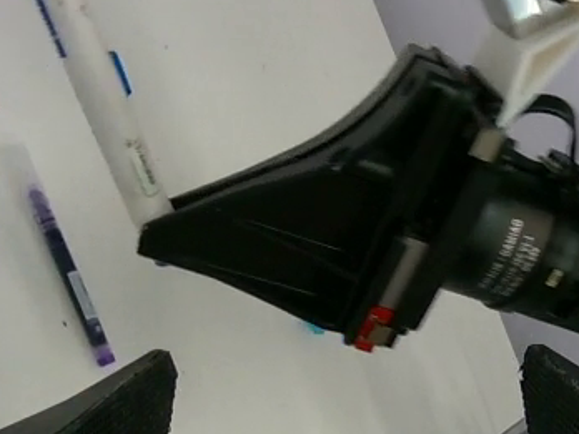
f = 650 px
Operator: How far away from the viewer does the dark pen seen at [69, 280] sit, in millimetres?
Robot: That's 390 millimetres.
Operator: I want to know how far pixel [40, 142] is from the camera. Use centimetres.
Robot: Depth: 43 centimetres.
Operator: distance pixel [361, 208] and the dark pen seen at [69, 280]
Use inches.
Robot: approx 9 inches
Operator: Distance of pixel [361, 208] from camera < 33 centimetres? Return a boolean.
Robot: true
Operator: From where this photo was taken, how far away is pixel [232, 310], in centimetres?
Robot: 48 centimetres or so.
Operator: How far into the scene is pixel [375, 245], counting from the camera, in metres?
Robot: Looks like 0.23 metres.
